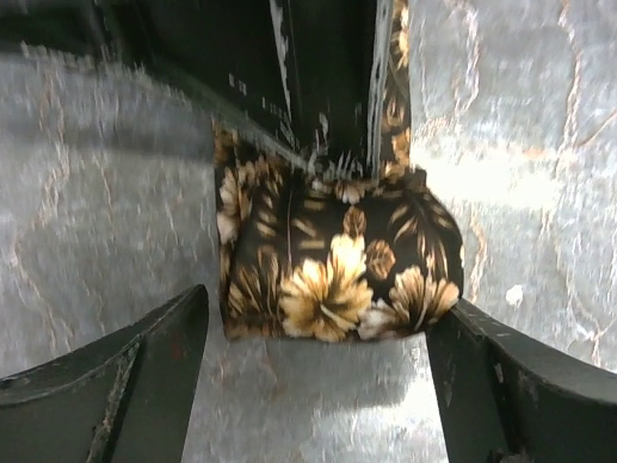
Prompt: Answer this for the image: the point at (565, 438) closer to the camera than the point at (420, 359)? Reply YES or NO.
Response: YES

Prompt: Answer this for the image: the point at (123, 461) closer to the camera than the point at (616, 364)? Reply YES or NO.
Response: YES

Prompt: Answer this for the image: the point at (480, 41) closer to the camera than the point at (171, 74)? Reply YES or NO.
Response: NO

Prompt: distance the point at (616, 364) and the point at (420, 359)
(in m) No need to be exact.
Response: 0.08

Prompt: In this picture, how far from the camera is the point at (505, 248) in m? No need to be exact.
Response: 0.17

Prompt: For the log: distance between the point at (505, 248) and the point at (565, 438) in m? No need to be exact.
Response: 0.12

